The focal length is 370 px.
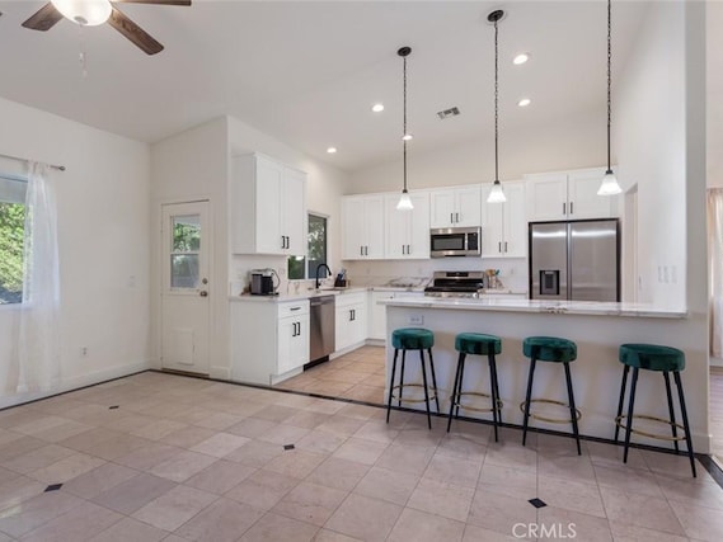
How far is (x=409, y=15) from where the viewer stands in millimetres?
3107

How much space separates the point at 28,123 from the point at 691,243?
576cm

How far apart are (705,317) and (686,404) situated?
0.63m

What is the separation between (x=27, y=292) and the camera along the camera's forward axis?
3.56 metres

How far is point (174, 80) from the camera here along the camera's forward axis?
3519 millimetres

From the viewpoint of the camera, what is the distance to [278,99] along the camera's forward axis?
4.15 metres

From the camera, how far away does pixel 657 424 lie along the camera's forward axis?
2699mm

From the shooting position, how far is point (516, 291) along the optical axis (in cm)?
542

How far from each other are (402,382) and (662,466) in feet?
6.10

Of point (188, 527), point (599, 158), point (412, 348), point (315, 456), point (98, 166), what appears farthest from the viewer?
point (599, 158)

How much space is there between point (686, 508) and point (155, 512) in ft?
9.45

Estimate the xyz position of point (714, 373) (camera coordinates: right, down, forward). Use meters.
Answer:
(4.24, 1.24, 4.45)

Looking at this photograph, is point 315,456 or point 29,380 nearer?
point 315,456

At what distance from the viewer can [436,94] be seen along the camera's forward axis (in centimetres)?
444

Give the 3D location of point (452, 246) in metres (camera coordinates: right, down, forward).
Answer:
(1.42, -0.38, 5.77)

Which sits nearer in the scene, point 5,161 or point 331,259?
point 5,161

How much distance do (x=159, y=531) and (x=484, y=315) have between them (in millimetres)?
2643

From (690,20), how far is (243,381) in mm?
5028

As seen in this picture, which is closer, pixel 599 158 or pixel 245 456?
pixel 245 456

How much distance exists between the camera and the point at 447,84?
4248 millimetres

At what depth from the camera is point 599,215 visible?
193 inches

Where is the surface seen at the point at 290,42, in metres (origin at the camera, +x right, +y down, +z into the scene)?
(-0.62, -1.99, 3.23)

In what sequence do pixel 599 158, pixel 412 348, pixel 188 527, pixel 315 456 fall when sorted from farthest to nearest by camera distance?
pixel 599 158 → pixel 412 348 → pixel 315 456 → pixel 188 527
